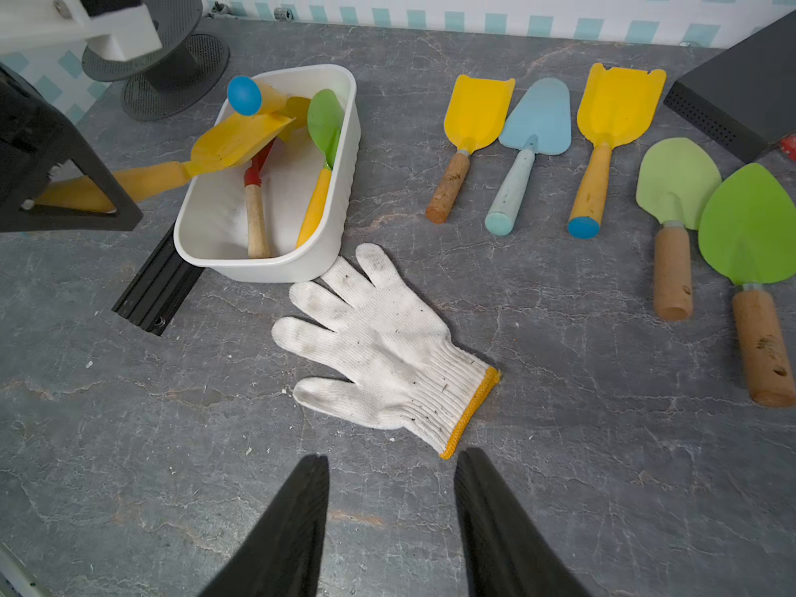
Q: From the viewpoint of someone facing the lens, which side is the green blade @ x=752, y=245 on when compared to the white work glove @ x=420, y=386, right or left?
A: left
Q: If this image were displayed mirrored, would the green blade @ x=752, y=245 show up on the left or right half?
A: left
